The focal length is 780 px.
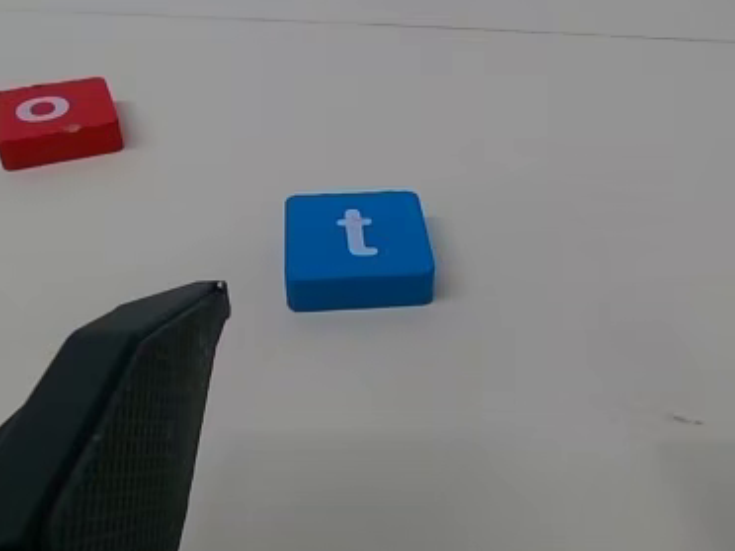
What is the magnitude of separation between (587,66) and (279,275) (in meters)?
0.149

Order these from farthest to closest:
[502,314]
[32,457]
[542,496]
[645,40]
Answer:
[645,40]
[502,314]
[542,496]
[32,457]

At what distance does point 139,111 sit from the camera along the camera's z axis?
8.98 inches

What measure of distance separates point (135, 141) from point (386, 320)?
9.9 cm

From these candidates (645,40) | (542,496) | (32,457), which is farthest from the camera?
(645,40)

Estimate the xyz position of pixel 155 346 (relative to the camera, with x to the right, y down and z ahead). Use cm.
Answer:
(-2.1, 0.7, 7.9)

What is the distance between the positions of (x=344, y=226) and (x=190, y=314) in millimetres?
80

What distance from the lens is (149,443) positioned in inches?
3.01

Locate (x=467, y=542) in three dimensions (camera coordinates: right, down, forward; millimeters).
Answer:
(15, 39, 117)

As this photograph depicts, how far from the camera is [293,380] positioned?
142 mm

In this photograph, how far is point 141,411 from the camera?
7.4cm

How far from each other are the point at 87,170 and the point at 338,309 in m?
0.085

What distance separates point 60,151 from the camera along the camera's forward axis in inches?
8.00

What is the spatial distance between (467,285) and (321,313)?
0.033 meters

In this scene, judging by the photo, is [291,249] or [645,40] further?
[645,40]

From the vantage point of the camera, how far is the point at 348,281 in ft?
0.505

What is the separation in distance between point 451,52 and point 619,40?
0.067 meters

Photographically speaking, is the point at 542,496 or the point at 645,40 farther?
the point at 645,40

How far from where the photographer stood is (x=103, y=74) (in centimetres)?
24.6

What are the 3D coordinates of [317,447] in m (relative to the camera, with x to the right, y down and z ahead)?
(-0.008, 0.026, 0.122)

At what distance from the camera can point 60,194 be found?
195 millimetres

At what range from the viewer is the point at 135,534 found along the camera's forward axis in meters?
0.074
